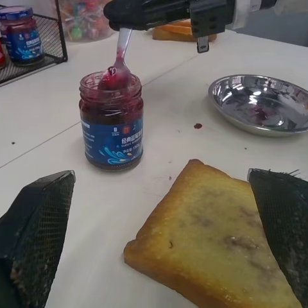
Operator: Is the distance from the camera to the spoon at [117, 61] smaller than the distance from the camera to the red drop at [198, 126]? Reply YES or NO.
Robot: YES
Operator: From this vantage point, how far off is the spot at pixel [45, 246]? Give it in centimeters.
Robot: 6.8 centimeters
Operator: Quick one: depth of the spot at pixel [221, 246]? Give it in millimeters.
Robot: 169 millimeters
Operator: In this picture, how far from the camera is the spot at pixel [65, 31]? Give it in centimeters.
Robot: 49.2 centimeters
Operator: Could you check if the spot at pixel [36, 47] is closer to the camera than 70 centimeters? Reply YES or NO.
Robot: YES
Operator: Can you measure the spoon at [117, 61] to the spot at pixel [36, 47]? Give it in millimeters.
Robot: 262 millimeters
